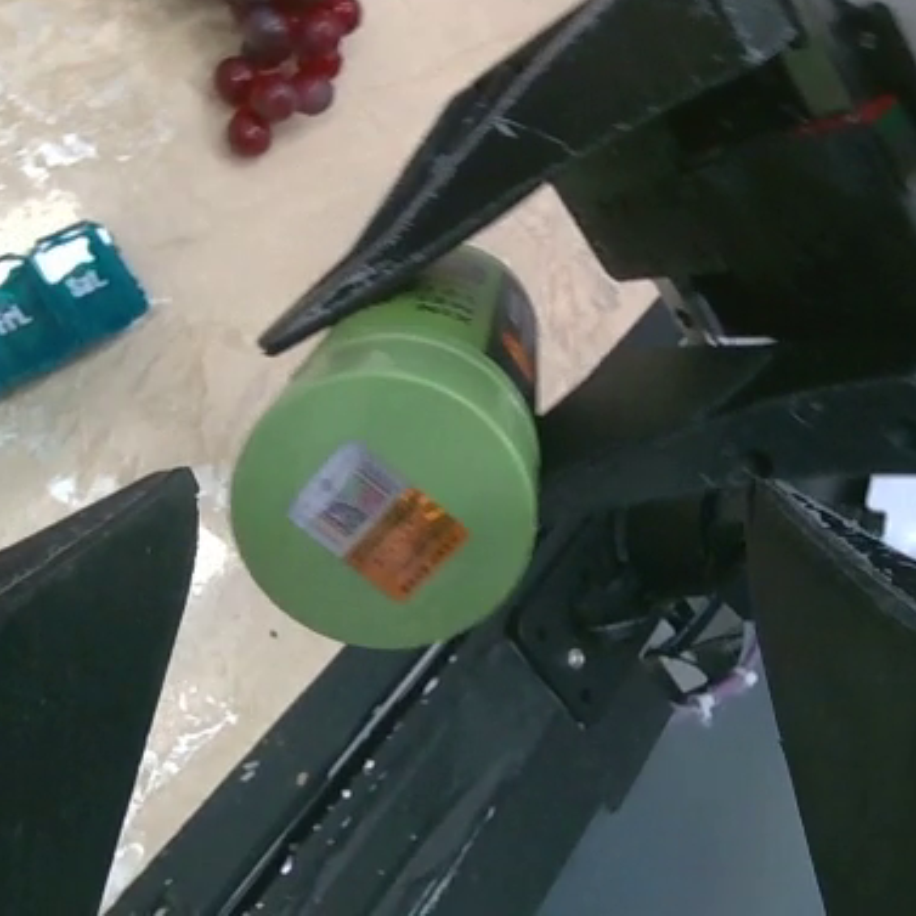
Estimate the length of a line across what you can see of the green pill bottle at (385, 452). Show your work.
Physical size ≈ 6.1 cm
Edges: (385, 302), (385, 647)
Apparent size = 647 - 302 = 345 px
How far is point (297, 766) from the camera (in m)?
0.374
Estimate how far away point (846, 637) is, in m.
0.102
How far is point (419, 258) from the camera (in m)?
0.180
